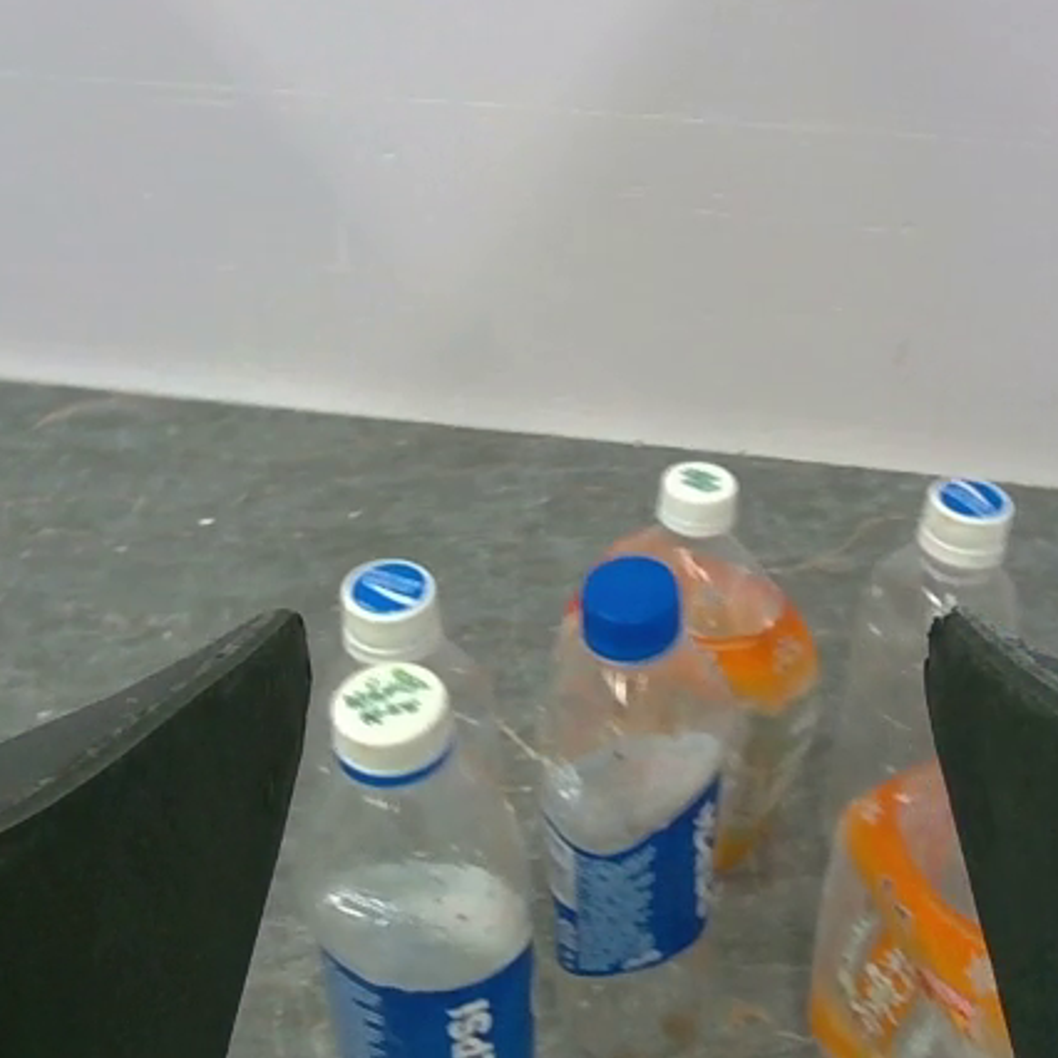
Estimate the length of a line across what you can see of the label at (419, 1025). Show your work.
Actual size ≈ 6.2 cm
Endpoints: (336, 1030), (532, 1020)
Size in the image = √((532 - 336)² + (1030 - 1020)²) = 196 px
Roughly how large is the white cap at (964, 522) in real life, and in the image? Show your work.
Actual size ≈ 3.3 cm
Endpoints: (954, 568), (974, 480)
Size in the image = √((974 - 954)² + (568 - 480)²) = 90 px
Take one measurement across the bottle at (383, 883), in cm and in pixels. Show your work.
Actual size ≈ 6.5 cm
Endpoints: (304, 888), (527, 874)
Size in the image = √((527 - 304)² + (888 - 874)²) = 223 px
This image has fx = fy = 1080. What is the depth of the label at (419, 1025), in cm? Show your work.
Distance = focal length × actual size / size in the image = 1080 × 6.2 / 196 = 34.2 cm
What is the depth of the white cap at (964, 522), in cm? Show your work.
Distance = focal length × actual size / size in the image = 1080 × 3.3 / 90 = 39.6 cm
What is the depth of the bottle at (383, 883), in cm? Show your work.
Distance = focal length × actual size / size in the image = 1080 × 6.5 / 223 = 31.5 cm
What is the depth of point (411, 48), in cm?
69.9
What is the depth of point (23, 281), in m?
0.844
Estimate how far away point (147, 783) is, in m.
0.099
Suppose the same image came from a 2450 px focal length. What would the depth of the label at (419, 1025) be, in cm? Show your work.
Distance = focal length × actual size / size in the image = 2450 × 6.2 / 196 = 77.5 cm
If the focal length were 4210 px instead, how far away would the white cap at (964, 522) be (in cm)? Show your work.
Distance = focal length × actual size / size in the image = 4210 × 3.3 / 90 = 154.4 cm
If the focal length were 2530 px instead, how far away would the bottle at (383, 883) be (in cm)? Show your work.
Distance = focal length × actual size / size in the image = 2530 × 6.5 / 223 = 73.7 cm
